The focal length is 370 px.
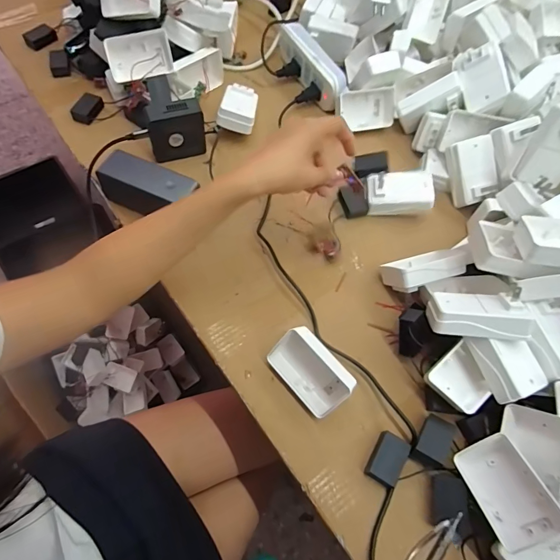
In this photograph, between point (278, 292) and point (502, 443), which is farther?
point (278, 292)

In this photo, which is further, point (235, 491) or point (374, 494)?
point (235, 491)

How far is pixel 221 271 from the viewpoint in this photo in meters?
0.46

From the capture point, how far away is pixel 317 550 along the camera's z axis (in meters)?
0.91

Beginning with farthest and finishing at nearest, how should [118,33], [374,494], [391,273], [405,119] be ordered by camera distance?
[405,119] > [118,33] > [391,273] > [374,494]

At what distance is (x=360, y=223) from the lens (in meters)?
0.53

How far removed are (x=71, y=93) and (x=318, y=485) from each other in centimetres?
66.8

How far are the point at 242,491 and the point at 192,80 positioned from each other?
24.43 inches

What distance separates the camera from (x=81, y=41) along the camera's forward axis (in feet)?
1.96

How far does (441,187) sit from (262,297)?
0.32m

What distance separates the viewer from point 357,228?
20.84 inches

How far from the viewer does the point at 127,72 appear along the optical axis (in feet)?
1.78

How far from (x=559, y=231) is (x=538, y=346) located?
4.93 inches

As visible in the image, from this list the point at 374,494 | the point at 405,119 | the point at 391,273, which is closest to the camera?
the point at 374,494

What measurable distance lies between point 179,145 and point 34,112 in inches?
55.33

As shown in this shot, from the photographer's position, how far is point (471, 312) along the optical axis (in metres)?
0.38

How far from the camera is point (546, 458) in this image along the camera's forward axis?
361mm

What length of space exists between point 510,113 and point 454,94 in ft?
0.26

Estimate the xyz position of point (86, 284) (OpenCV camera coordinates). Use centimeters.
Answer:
(-18.8, 0.5, 34.2)

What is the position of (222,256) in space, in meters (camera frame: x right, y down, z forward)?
(-0.075, -0.028, 0.469)

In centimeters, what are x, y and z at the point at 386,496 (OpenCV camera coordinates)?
(10.7, 22.1, 36.6)

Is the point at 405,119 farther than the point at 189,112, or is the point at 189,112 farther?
the point at 405,119

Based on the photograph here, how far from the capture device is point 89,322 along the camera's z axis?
35.7 cm
